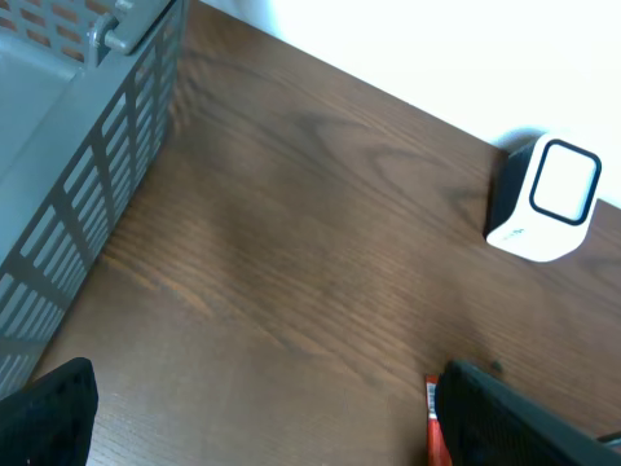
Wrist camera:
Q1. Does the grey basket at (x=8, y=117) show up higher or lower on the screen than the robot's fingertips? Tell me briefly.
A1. In the image, the grey basket at (x=8, y=117) appears higher than the robot's fingertips.

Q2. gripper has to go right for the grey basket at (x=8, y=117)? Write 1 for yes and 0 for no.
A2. 0

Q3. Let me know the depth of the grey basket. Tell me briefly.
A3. 416 mm, roughly.

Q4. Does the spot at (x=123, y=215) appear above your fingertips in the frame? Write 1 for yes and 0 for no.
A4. 1.

